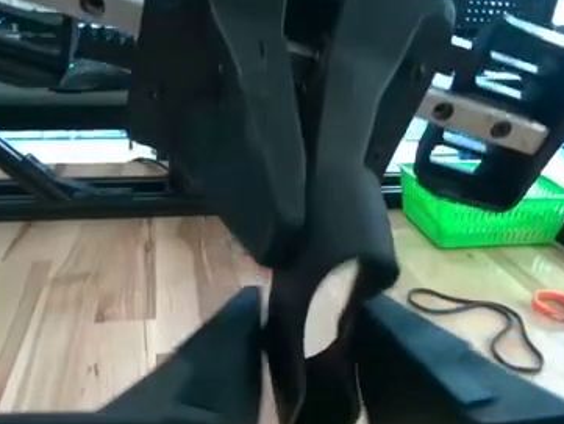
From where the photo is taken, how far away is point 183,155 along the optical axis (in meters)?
0.120

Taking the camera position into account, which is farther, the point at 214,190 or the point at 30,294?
the point at 30,294

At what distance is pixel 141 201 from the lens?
524 mm

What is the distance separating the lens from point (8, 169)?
0.489 metres

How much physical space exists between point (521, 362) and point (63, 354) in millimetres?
307

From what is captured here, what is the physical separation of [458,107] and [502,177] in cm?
3.6

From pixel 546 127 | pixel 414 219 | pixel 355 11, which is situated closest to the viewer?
pixel 355 11

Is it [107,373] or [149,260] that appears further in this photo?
[149,260]

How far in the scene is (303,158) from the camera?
0.086 meters

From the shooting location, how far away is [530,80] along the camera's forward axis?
161mm

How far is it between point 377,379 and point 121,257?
394 mm

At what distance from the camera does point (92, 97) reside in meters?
0.795

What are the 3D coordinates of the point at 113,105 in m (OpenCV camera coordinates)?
(-0.271, -0.170, 0.804)

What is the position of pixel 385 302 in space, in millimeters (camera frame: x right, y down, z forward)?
(19, 16, 92)

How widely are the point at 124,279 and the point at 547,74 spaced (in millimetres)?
345

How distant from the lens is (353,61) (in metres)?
0.110

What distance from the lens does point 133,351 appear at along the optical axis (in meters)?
0.331
